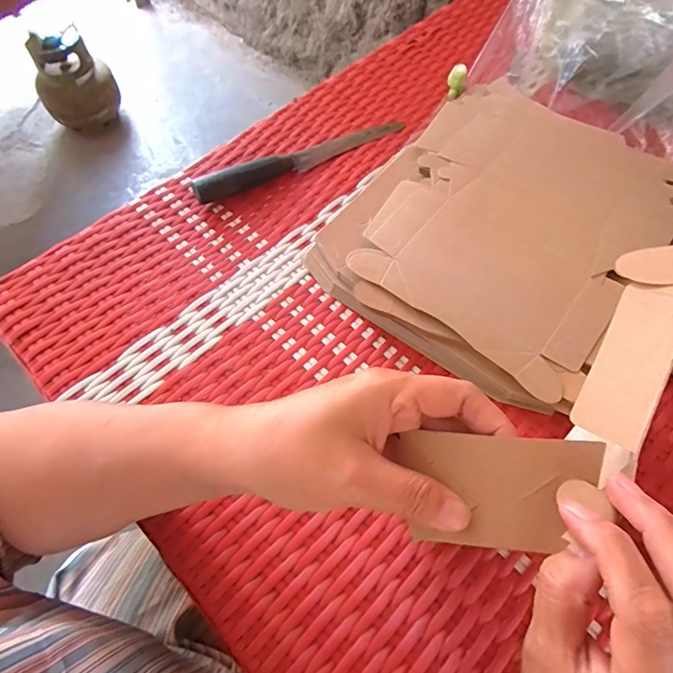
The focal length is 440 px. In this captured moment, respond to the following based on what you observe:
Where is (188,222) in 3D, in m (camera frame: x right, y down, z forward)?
(-0.149, -0.115, 0.432)

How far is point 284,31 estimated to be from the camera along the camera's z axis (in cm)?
162.5

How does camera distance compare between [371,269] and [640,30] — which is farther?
[640,30]

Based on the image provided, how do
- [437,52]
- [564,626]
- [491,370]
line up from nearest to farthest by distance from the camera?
[564,626], [491,370], [437,52]

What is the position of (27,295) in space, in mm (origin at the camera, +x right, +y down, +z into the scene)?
(-276, -37, 379)

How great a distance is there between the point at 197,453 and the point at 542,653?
16.9 centimetres

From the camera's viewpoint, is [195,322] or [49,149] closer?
[195,322]

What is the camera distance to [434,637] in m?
0.294

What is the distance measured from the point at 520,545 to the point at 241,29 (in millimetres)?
2156

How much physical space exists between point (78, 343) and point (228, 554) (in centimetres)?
21.1

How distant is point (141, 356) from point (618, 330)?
33.5 cm

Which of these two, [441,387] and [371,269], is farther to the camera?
[371,269]

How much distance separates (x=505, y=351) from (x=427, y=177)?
19.2 cm

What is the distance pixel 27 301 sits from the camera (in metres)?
0.377

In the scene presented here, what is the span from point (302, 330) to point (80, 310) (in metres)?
0.197

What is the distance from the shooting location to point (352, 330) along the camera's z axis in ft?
1.283

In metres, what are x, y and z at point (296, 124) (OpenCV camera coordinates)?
(-0.047, -0.248, 0.501)

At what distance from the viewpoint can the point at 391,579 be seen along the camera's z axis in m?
0.307

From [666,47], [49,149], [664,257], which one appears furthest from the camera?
[49,149]

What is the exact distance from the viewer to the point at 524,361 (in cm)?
35.2

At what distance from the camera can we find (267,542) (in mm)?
311

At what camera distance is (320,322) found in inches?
15.48

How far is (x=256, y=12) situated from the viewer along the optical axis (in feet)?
5.443
